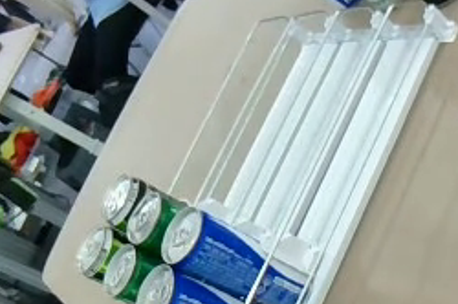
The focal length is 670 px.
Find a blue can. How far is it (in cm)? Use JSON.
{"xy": [207, 251], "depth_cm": 52.9}
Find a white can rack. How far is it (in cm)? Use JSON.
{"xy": [317, 92], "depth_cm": 73.5}
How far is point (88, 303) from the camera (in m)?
0.937
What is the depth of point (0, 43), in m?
2.608
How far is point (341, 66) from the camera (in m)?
0.728
